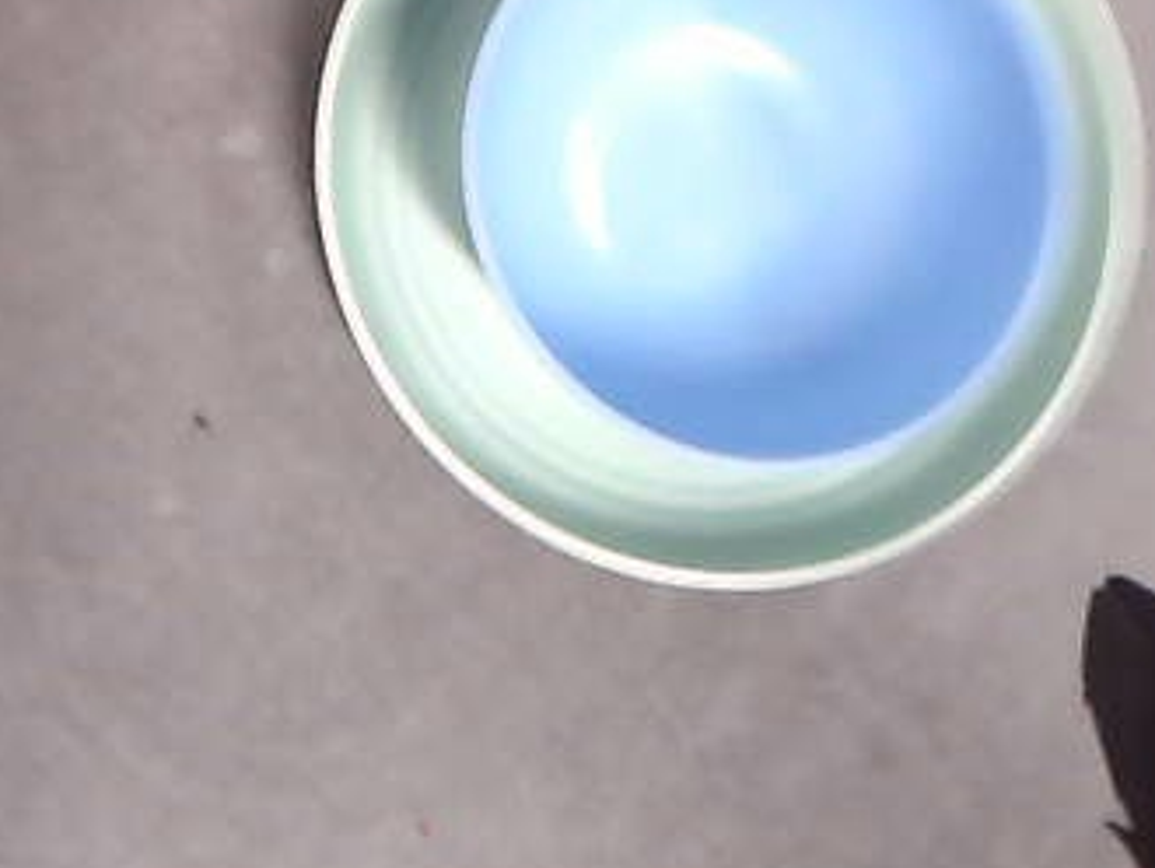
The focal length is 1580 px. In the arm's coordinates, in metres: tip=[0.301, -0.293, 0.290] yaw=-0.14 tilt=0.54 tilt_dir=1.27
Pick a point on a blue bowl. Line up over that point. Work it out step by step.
Blue bowl: at (771, 187)
Where the gripper would land: (410, 569)
Gap right in the image ≈ 0.091 m
Gap up in the image ≈ 0.095 m
Image right, in the arm's axes = (cos(yaw), sin(yaw)) = (cos(-0.14), sin(-0.14)) = (0.990, -0.140)
Image up, in the arm's axes = (-sin(yaw), cos(yaw)) = (0.140, 0.990)
Move = gap right · image right + gap up · image up = 0.091 · (0.990, -0.140) + 0.095 · (0.140, 0.990) = (0.103, 0.081) m
New position = tip + move = (0.301, -0.293) + (0.103, 0.081) = (0.404, -0.212) m
Distance to move = √(0.103² + 0.081²) = 0.131 m
Lined up before the move (within 0.02 m)? 0.131 ≥ 0.02, so no
